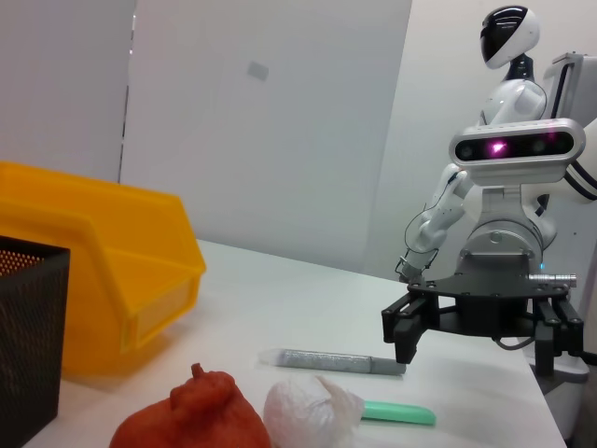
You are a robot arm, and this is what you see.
1. Which is further off, pixel (x=110, y=432) or pixel (x=554, y=248)? Answer in JSON.
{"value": "pixel (x=554, y=248)"}
2. Which object, the trash can @ (x=103, y=271) or pixel (x=400, y=164), has more distance to the camera? Answer in JSON.
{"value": "pixel (x=400, y=164)"}
3. From the camera's point of view, which is nearer: pixel (x=546, y=28) or pixel (x=520, y=30)? Answer in JSON.
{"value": "pixel (x=520, y=30)"}
4. Which is closer to where the photo was taken from, pixel (x=354, y=134) or pixel (x=412, y=418)? Answer in JSON.
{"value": "pixel (x=412, y=418)"}
